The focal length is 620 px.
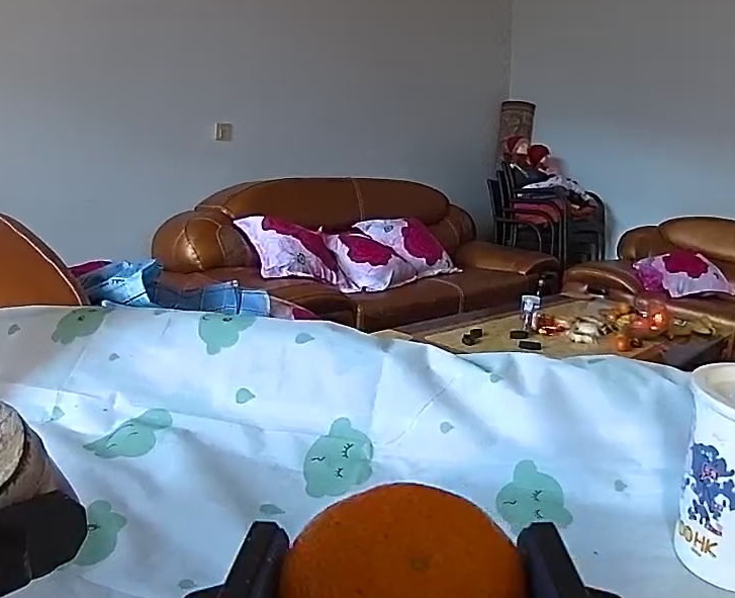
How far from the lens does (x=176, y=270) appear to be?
257.3 cm

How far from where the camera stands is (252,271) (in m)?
2.501

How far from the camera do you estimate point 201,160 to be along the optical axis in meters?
2.922

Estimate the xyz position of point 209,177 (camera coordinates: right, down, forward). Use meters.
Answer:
(-0.776, -0.609, 2.968)

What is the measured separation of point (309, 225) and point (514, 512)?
9.103 ft

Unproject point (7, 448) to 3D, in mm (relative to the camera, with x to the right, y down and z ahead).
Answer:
(-89, 34, 131)

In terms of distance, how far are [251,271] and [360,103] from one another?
1.556 meters

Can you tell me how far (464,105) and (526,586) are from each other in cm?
446.7

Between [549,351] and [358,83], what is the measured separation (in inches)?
95.11

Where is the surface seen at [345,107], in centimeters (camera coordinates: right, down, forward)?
(-13.6, -112.1, 351.7)

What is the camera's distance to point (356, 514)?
10.6 centimetres

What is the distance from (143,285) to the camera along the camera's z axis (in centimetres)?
143.2

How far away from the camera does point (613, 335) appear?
1.887 m

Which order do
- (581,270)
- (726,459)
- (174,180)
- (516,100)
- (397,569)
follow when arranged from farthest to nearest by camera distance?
(516,100)
(581,270)
(174,180)
(726,459)
(397,569)

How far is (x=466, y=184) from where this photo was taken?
440.3 centimetres

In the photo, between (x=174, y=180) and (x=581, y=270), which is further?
(x=581, y=270)

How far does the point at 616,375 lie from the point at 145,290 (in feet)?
4.125

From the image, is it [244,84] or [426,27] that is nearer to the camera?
[244,84]

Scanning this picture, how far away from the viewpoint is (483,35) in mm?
4330

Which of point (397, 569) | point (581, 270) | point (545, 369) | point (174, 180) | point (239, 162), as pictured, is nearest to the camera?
point (397, 569)

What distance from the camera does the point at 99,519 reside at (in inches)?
11.57

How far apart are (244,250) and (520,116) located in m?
2.876

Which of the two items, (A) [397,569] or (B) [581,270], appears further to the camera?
(B) [581,270]
